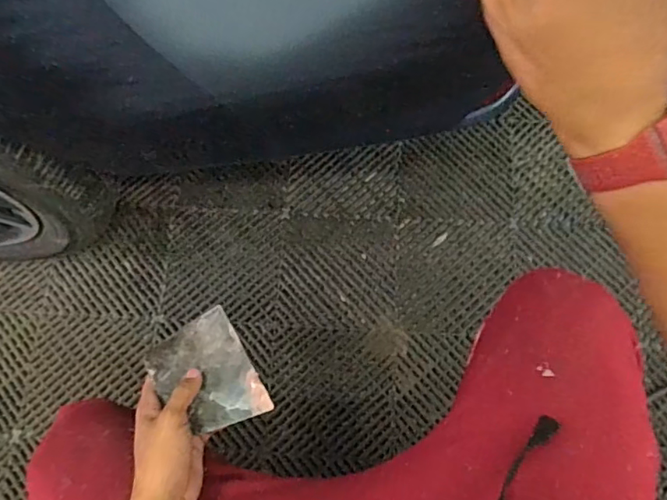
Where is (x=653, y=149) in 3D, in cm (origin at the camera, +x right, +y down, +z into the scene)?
(15.6, -4.9, 26.4)

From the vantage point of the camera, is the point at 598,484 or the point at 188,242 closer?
the point at 598,484

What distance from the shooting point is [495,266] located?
3.049 feet

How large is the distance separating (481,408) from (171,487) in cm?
30.8

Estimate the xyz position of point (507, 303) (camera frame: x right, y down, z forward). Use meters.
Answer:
(0.199, 0.061, 0.617)

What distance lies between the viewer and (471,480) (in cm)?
50.0

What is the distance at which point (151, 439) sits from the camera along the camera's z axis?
501 mm

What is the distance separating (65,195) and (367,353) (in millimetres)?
506

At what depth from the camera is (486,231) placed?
952 millimetres

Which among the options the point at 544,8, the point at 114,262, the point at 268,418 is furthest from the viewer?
the point at 114,262

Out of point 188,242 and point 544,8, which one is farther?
point 188,242

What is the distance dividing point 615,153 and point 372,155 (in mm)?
737

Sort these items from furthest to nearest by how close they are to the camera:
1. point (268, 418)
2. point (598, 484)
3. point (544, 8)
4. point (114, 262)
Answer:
point (114, 262) → point (268, 418) → point (598, 484) → point (544, 8)

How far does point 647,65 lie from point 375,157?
745 millimetres

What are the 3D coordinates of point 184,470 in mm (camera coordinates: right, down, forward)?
(-139, 205, 502)

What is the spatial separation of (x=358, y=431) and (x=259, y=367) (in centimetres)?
19.0

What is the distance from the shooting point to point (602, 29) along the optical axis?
24.8 centimetres

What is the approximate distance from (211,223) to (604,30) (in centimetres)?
80.2

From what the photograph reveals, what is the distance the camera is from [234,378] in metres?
0.57

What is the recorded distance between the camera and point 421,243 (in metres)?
0.95

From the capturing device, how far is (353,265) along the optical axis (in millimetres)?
941

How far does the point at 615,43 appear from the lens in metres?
0.25

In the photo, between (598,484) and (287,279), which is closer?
(598,484)
